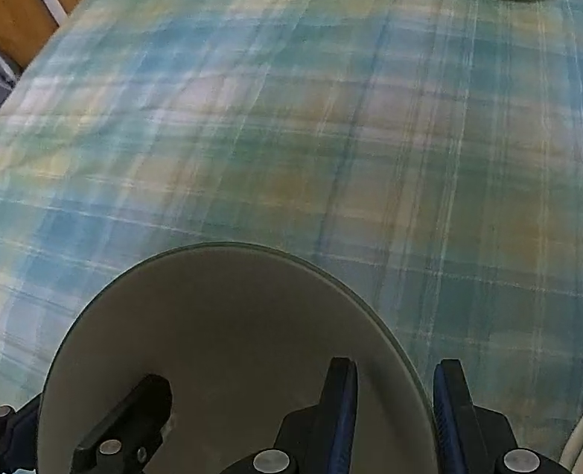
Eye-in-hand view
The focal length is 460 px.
> What depth would a depth sensor at the camera report for point (352, 270)?
21.6 cm.
> What depth would a depth sensor at the camera report for point (155, 270)?
14.0 cm.
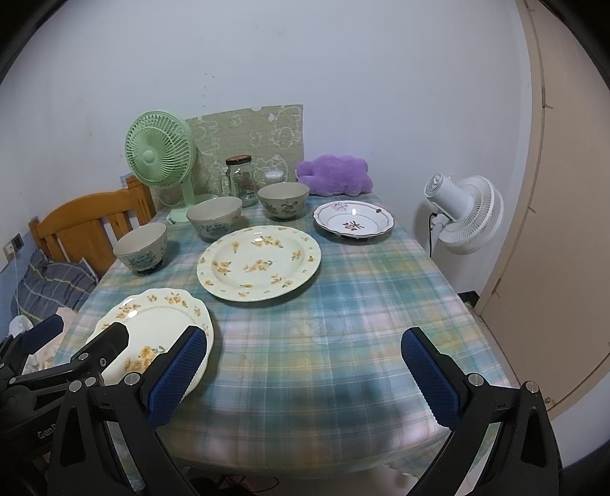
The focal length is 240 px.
> What depth would a depth sensor at the camera report for point (460, 283)?
109.7 cm.
> What depth would a depth sensor at the camera report for point (242, 290)?
31.1 cm.
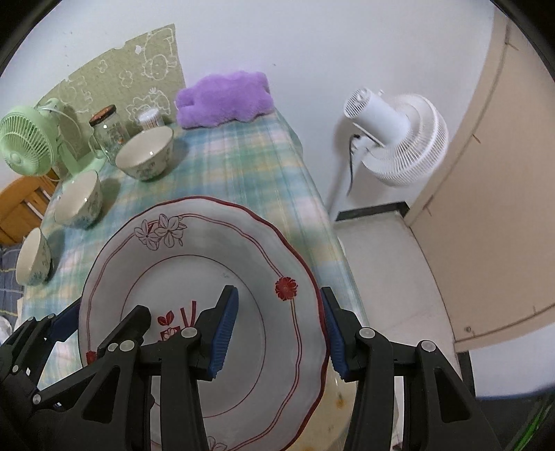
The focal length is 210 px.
> What depth would a depth sensor at the camera report for point (134, 369)?
5.3 cm.
> What depth would a depth sensor at the camera report for point (384, 103)?
37.7 cm.
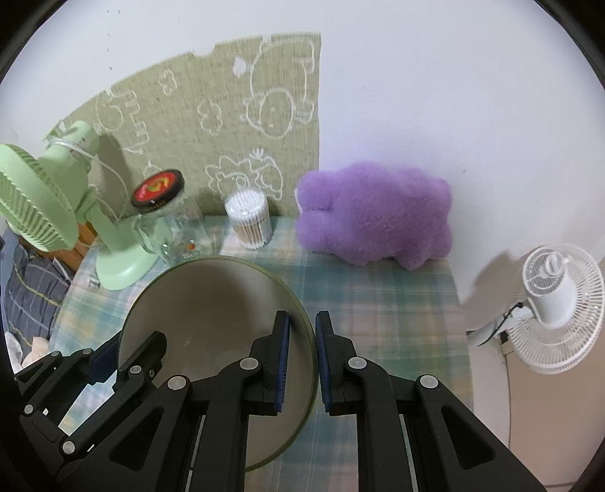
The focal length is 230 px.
> What depth would a depth sensor at the camera report for point (301, 291)?
29.3 cm.
> What depth would a depth sensor at the camera report for point (338, 293)?
28.9 cm.
